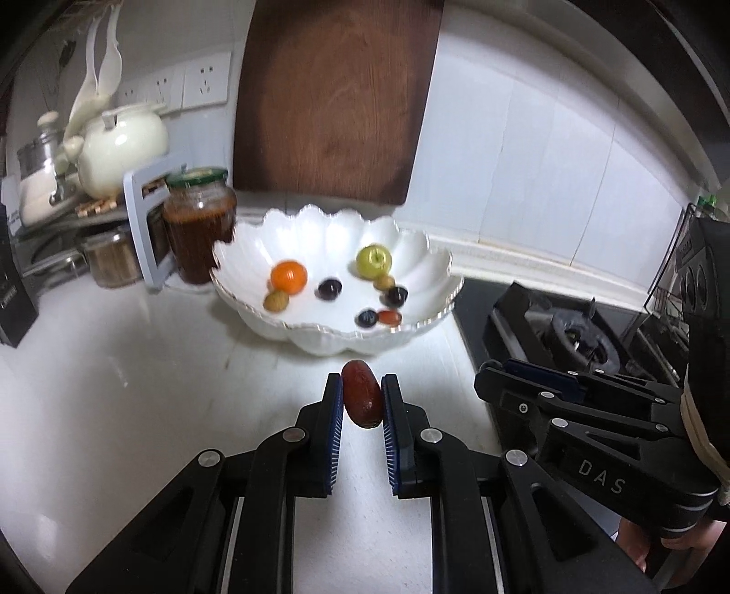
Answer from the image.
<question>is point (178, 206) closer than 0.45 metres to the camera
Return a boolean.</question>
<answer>True</answer>
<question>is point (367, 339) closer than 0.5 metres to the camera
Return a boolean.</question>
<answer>True</answer>
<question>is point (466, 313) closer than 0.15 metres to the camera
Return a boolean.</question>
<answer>False</answer>
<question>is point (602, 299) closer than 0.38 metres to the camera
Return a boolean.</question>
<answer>False</answer>
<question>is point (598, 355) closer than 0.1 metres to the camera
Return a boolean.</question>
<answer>False</answer>
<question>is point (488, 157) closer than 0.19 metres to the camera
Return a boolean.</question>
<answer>False</answer>
